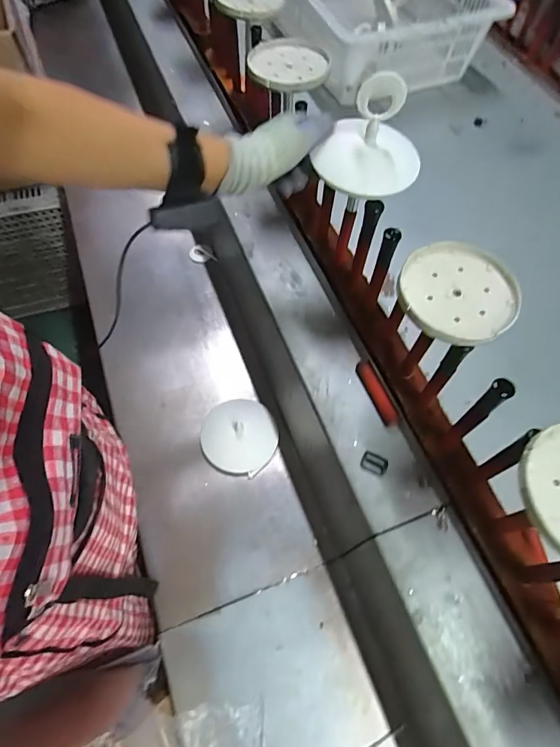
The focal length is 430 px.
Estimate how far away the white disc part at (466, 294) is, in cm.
40.6
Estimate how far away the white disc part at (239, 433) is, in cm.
70.1
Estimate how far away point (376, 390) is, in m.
0.539
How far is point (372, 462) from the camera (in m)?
0.513
